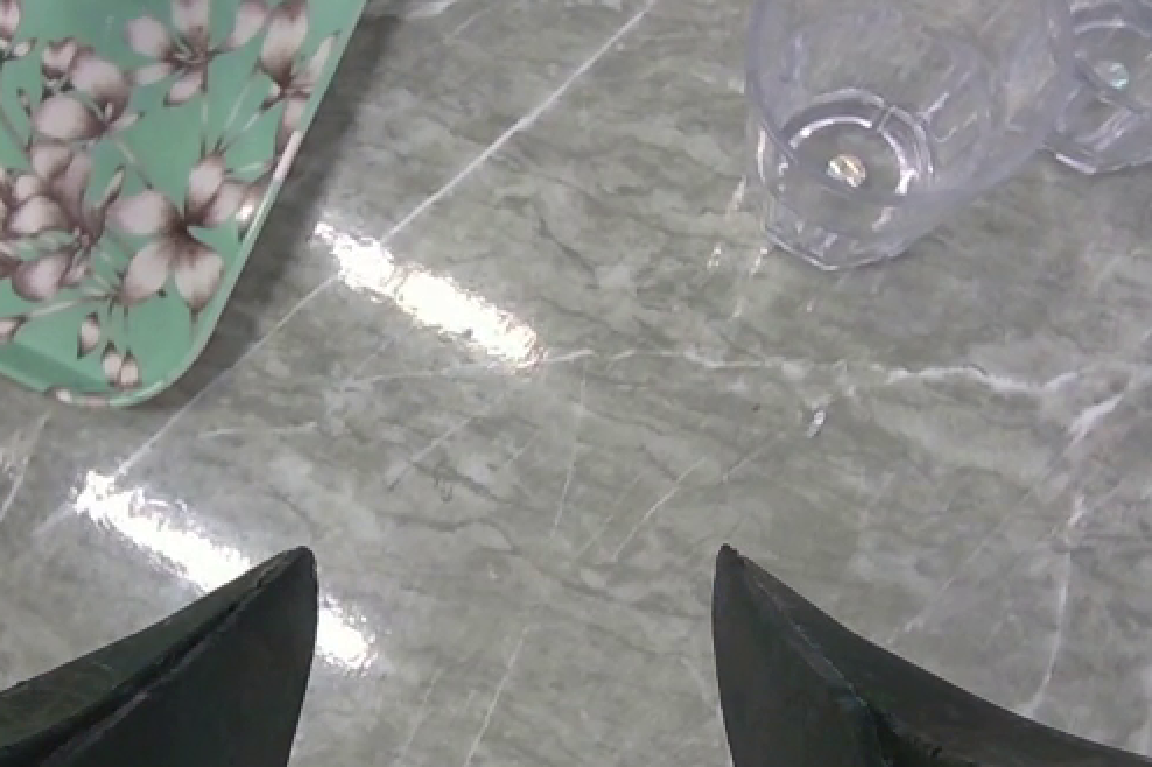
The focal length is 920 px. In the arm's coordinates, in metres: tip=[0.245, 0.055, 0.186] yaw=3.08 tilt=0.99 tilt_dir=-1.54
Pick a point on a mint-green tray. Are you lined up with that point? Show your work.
Mint-green tray: pixel (45, 110)
Spot straight below the gripper: (598, 566)
Error right in the image ≈ -0.219 m
Error up in the image ≈ 0.180 m
Image right, in the arm's axes = (cos(yaw), sin(yaw)) = (cos(3.08), sin(3.08)) = (-0.998, 0.062)
Image up, in the arm's axes = (-sin(yaw), cos(yaw)) = (-0.062, -0.998)
Move = error right · image right + error up · image up = -0.219 · (-0.998, 0.062) + 0.180 · (-0.062, -0.998) = (0.207, -0.193) m
Target = tip + move = (0.245, 0.055) + (0.207, -0.193) = (0.452, -0.138) m
Length of the move = √(0.207² + (-0.193)²) = 0.283 m
Lined up (within 0.02 m)? 0.283 ≥ 0.02, so no
